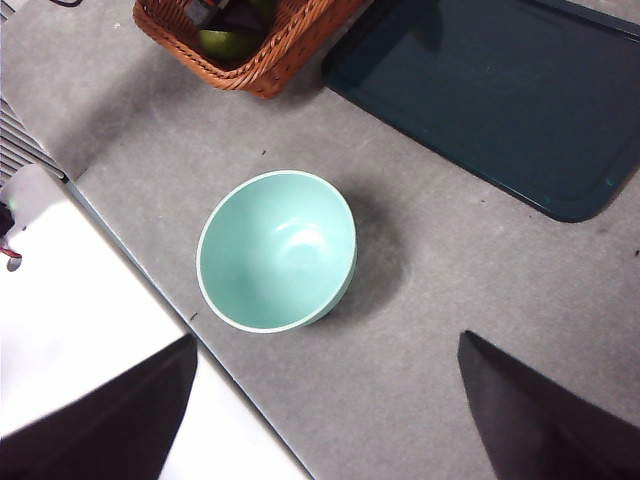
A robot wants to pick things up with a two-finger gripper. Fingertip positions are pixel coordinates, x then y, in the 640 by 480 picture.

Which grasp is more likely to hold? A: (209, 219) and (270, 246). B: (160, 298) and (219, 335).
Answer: A

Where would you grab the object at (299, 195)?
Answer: [[227, 333], [274, 273]]

